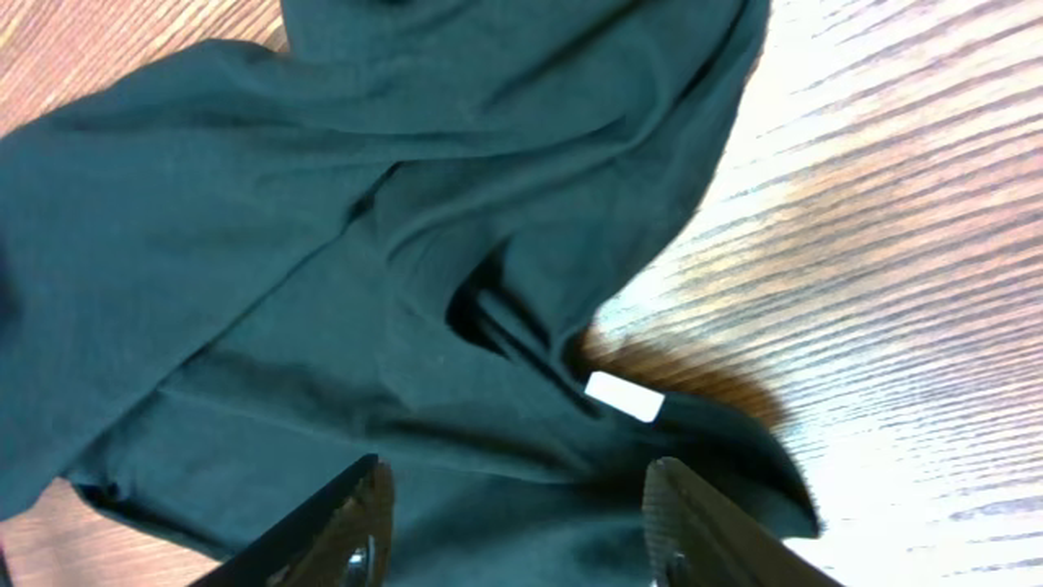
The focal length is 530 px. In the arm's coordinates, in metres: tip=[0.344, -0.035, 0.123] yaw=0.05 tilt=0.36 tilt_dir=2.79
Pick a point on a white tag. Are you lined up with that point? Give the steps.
White tag: pixel (621, 397)
Going straight down, the gripper lands at: (623, 292)
Offset right in the image ~ 0.003 m
Offset up in the image ~ -0.044 m
Image right, in the arm's axes = (cos(yaw), sin(yaw)) = (cos(0.05), sin(0.05)) = (0.999, 0.050)
Image up, in the arm's axes = (-sin(yaw), cos(yaw)) = (-0.050, 0.999)
Move = offset right * image right + offset up * image up = 0.003 * (0.999, 0.050) + (-0.044) * (-0.050, 0.999) = (0.005, -0.044) m
Target = tip + move = (0.344, -0.035) + (0.005, -0.044) = (0.349, -0.079) m
Distance to move = sqrt(0.005**2 + (-0.044)**2) = 0.044 m
Lined up (within 0.02 m)? 0.044 >= 0.02, so no
